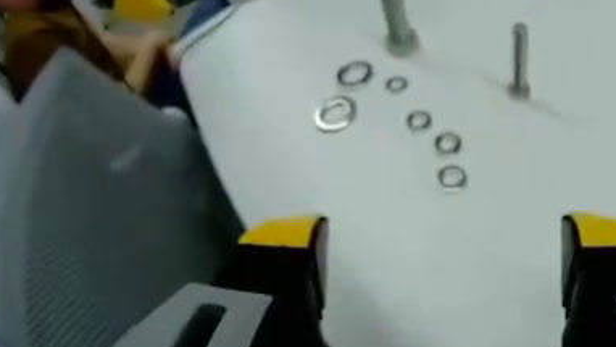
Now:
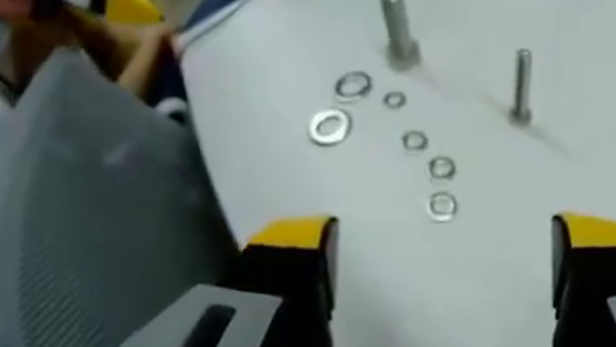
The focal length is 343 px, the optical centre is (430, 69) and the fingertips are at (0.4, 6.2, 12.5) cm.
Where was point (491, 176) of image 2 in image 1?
[495, 150]
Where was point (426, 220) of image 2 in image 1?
[436, 193]
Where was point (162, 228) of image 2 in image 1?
[169, 223]
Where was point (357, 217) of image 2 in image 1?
[364, 200]
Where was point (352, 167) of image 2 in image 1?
[358, 150]
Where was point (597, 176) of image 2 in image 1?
[597, 144]
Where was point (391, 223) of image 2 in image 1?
[398, 204]
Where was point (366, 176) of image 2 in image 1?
[374, 157]
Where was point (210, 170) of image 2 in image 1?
[215, 163]
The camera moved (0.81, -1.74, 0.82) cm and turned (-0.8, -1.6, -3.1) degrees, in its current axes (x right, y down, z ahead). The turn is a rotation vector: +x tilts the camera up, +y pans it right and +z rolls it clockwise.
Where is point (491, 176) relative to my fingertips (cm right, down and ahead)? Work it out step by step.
Same point in image 1: (495, 150)
Lens distortion: too large to triangulate
Depth: about 20.9 cm
Right of the camera: about 3.8 cm
Down from the camera: about 6.8 cm
From the fingertips = (right, down, depth) - fingertips = (3.8, 6.8, 20.9) - (0.4, 6.2, 12.5) = (3.4, 0.6, 8.4) cm
Between the fingers? no
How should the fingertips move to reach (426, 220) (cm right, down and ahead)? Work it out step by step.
Same point in image 1: (436, 193)
Lens distortion: too large to triangulate
Depth: about 19.2 cm
Right of the camera: about -0.3 cm
Down from the camera: about 9.0 cm
From the fingertips = (right, down, depth) - fingertips = (-0.3, 9.0, 19.2) - (0.4, 6.2, 12.5) = (-0.7, 2.8, 6.7) cm
Between the fingers? no
